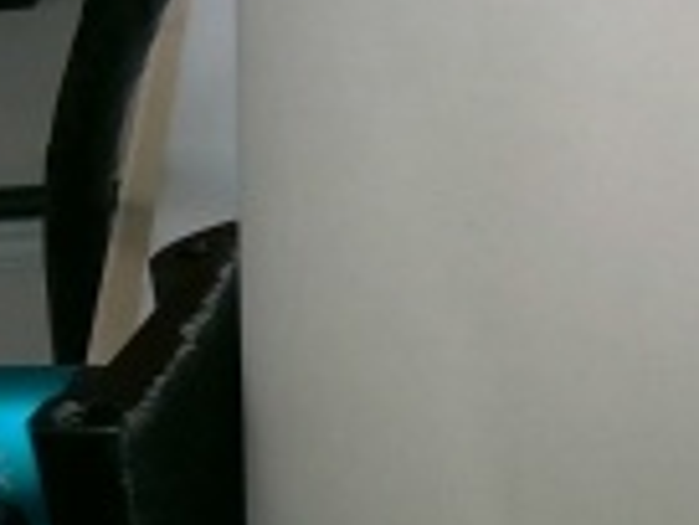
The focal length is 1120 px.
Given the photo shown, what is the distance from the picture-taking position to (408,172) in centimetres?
7.2

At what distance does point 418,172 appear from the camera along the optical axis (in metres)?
0.07

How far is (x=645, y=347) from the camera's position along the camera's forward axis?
0.214 feet

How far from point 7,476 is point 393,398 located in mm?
33

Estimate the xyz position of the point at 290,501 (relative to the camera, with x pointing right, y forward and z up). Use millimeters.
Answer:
(-4, 77, -16)

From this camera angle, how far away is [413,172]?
72 mm

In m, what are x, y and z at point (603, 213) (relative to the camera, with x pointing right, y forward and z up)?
(0.016, 0.067, 0.003)

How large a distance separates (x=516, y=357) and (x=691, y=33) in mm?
23

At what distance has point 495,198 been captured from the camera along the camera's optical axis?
0.07 meters

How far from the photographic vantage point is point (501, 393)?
0.07 metres

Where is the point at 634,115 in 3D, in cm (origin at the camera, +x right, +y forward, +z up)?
(1.8, 6.7, 0.9)

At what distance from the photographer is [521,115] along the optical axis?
6.9 cm

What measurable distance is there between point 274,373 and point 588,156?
0.03 meters

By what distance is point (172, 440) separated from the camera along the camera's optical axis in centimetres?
8.4

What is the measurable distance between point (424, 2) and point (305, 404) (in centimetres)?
2.7

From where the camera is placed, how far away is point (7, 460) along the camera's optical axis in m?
0.09
